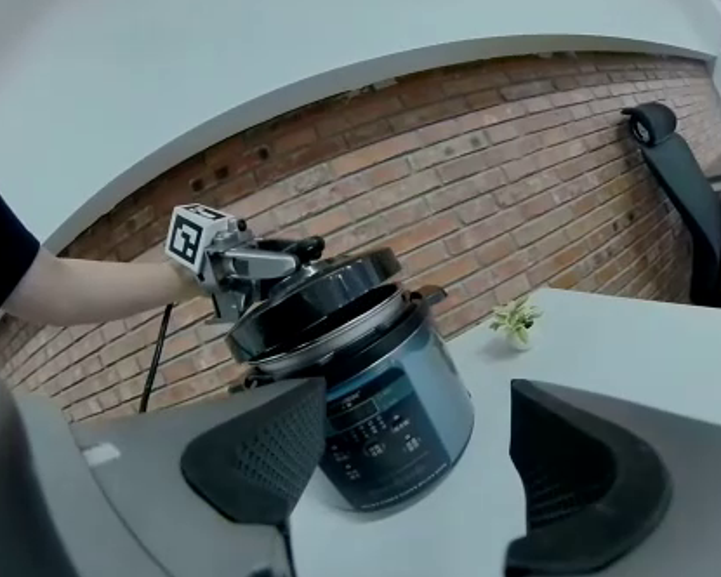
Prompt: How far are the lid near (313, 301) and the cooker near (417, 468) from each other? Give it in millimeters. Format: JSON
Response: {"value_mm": 187}

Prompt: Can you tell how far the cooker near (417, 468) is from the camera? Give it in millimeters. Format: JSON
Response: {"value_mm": 228}

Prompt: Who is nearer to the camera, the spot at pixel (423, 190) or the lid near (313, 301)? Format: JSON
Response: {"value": "lid near (313, 301)"}

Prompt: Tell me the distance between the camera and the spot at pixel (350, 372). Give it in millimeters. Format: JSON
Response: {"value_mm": 226}

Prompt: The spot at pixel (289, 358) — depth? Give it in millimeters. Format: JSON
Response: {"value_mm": 237}

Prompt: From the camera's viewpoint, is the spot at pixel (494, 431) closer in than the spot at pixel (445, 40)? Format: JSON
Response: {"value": true}

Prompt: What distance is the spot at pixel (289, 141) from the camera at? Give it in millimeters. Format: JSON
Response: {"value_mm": 606}

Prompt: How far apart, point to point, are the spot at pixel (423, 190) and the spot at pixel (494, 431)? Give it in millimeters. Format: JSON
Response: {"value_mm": 537}

